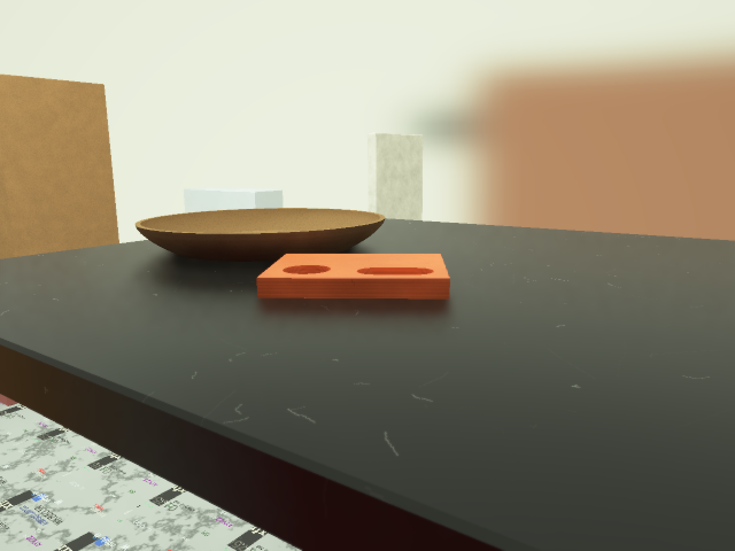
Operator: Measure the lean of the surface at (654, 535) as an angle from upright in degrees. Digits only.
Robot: 90
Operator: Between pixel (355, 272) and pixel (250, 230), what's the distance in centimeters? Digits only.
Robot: 30.1
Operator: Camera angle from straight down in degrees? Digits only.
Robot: 79
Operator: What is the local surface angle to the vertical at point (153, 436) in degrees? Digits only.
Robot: 0
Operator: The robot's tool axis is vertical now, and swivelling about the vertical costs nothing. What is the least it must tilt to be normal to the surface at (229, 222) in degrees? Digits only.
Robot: 41
